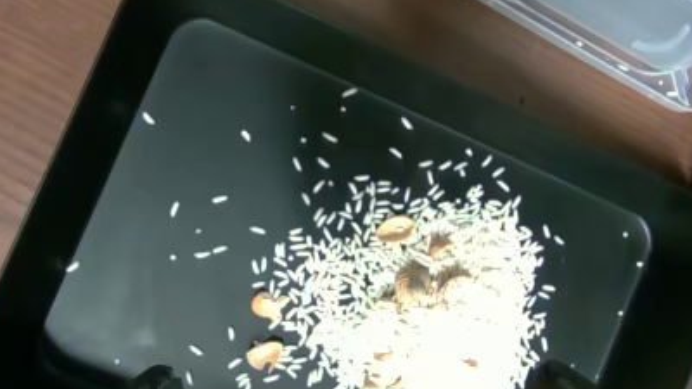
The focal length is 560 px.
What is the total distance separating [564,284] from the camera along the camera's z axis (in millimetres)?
267

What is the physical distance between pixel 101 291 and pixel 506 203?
18.5 cm

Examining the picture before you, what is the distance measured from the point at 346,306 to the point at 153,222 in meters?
0.09

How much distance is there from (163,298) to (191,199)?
0.04m

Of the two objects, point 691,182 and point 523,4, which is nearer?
point 523,4

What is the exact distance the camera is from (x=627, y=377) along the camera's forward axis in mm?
262

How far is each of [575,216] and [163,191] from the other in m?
0.19

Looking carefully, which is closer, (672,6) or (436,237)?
(672,6)

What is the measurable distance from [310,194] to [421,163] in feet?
0.17

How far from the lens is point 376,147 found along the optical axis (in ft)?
0.83

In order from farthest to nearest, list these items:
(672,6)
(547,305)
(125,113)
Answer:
(547,305), (125,113), (672,6)

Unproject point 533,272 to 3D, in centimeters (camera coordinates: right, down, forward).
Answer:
(8.9, 3.7, 26.4)

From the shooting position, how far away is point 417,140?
256mm

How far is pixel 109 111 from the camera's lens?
232 millimetres

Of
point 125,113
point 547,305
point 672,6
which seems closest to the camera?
point 672,6

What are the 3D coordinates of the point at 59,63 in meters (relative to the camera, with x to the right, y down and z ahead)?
(-0.122, -0.056, 0.239)

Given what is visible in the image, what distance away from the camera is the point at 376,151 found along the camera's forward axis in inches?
10.01

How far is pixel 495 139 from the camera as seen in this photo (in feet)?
0.82

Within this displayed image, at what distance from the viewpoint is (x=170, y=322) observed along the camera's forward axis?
24.4 centimetres

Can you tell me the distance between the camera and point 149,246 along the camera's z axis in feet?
0.80

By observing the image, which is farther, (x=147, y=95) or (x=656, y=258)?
(x=656, y=258)

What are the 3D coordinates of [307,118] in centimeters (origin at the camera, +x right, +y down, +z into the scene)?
(-1.7, -3.4, 25.0)

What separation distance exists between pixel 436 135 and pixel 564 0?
81 millimetres
